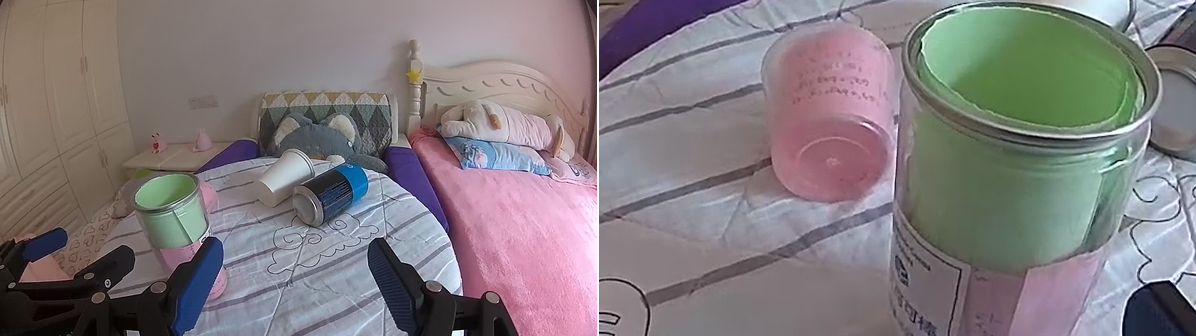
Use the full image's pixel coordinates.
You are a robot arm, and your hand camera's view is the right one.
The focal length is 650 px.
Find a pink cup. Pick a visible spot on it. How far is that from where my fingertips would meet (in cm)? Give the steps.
Where the fingertips would meet: pixel (849, 270), depth ≈ 13.1 cm
Pink cup: pixel (831, 124), depth ≈ 28.1 cm
Forward = object depth − fingertip depth = 28.1 − 13.1 = 15.0 cm
Right of the fingertips ≈ -0.8 cm
Down from the fingertips ≈ -2.4 cm
Distance = √(forward² + right² + down²) = √(15.0² + (-0.8)² + (-2.4)²) = 15.2 cm
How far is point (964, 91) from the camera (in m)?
0.18
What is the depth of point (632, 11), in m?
0.80
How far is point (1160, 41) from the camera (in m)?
0.31
